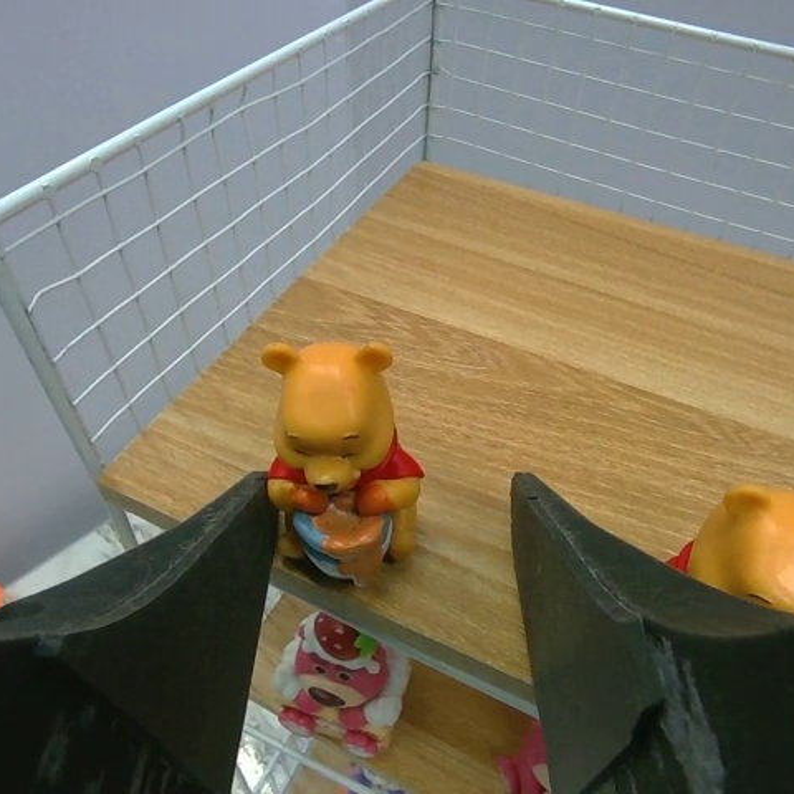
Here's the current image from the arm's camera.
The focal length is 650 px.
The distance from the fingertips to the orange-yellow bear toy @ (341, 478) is 0.033 metres.
